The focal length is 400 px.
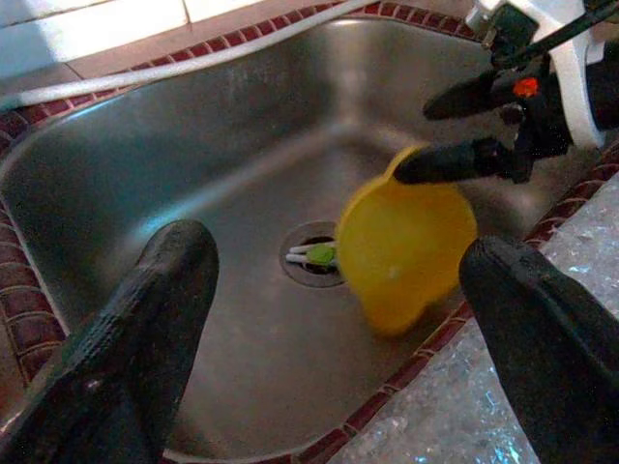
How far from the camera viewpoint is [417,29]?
403 millimetres

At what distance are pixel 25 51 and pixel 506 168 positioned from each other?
0.404 metres

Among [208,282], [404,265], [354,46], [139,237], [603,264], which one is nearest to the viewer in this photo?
[208,282]

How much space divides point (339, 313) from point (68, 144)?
0.870 ft

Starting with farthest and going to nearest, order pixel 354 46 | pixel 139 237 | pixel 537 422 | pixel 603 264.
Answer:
pixel 354 46, pixel 139 237, pixel 603 264, pixel 537 422

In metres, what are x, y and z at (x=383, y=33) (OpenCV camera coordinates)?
(0.078, -0.217, 0.426)

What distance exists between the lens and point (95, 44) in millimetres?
374

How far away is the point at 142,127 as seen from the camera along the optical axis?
35.0 centimetres

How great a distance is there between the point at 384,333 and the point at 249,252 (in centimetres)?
15.3

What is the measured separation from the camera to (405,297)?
31.8 centimetres

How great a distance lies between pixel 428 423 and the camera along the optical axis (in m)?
0.106

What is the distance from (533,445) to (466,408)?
0.115 feet

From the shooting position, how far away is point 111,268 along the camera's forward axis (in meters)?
0.350

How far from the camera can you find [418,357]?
13.1 cm

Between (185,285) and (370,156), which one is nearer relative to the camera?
(185,285)

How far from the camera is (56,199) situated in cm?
30.0

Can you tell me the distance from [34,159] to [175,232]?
0.268 m

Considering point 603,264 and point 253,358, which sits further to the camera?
point 253,358

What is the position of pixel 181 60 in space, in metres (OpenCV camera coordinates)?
(-0.121, -0.156, 0.356)

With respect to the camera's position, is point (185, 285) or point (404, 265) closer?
point (185, 285)

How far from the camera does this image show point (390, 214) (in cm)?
28.9

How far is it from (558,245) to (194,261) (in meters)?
0.129

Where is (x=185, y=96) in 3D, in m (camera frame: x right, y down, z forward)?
(-0.119, -0.126, 0.363)
